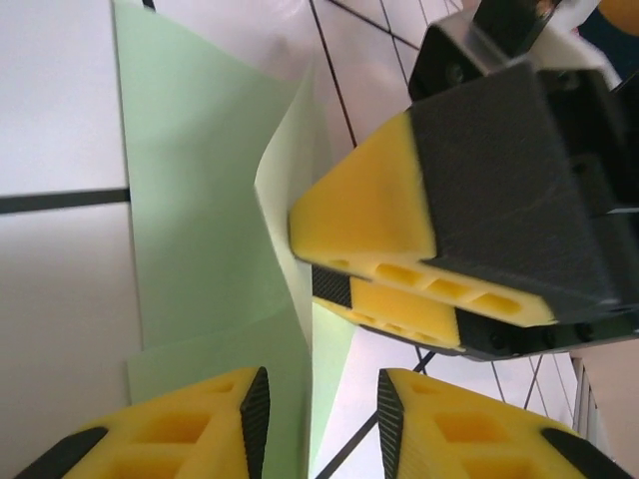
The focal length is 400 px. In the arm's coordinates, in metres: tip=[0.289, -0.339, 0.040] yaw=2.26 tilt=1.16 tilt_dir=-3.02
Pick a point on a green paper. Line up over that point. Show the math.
Green paper: pixel (203, 115)
Going straight down, the gripper lands at: (238, 390)
Gap right in the image ≈ -0.026 m
Gap up in the image ≈ 0.081 m
Image right, in the arm's axes = (cos(yaw), sin(yaw)) = (cos(2.26), sin(2.26)) = (-0.636, 0.772)
Image up, in the arm's axes = (-sin(yaw), cos(yaw)) = (-0.772, -0.636)
Move = gap right · image right + gap up · image up = -0.026 · (-0.636, 0.772) + 0.081 · (-0.772, -0.636) = (-0.046, -0.072) m
New position = tip + move = (0.289, -0.339) + (-0.046, -0.072) = (0.243, -0.411) m
Distance to move = √((-0.046)² + (-0.072)²) = 0.085 m
Lined up before the move (within 0.02 m)? 0.085 ≥ 0.02, so no
